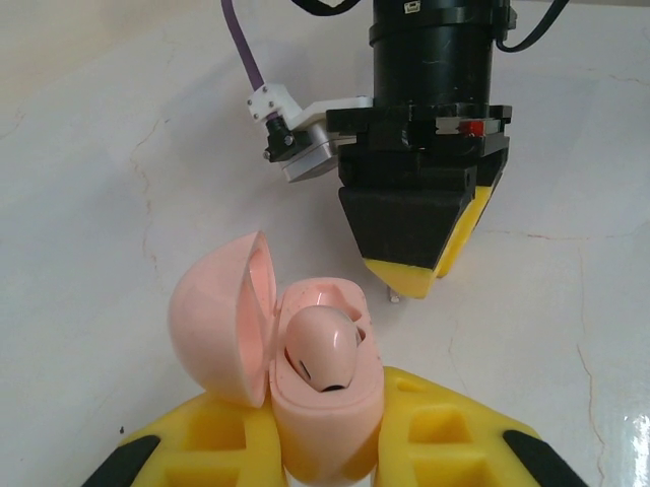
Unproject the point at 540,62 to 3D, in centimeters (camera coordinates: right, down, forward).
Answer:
(22.4, -18.6, 41.2)

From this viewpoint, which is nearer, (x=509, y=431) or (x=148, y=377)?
(x=509, y=431)

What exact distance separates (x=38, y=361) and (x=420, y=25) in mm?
273

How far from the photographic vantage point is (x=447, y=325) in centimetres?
22.3

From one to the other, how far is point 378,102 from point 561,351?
159 millimetres

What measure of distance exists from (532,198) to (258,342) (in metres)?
0.269

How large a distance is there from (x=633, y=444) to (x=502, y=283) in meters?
0.095

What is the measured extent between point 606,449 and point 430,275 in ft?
0.356

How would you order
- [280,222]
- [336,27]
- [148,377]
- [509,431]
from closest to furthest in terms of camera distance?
[509,431] → [148,377] → [280,222] → [336,27]

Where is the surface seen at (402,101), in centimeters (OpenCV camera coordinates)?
(3.5, -6.4, 18.3)

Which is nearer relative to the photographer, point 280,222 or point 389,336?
point 389,336

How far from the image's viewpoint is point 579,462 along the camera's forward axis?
0.174 m

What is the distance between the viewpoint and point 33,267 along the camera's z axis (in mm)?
284

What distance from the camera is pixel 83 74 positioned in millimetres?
506

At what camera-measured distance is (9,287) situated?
0.272 metres

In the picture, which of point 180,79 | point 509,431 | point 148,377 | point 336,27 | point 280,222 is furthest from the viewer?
point 336,27

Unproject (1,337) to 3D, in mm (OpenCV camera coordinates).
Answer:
(-201, 60, 245)

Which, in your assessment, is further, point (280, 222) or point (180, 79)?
point (180, 79)

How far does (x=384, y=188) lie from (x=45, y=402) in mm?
214

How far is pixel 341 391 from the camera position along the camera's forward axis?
0.213 feet

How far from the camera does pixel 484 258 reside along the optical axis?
252 millimetres

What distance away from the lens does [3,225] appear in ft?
1.044

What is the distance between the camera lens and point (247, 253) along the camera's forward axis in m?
0.076
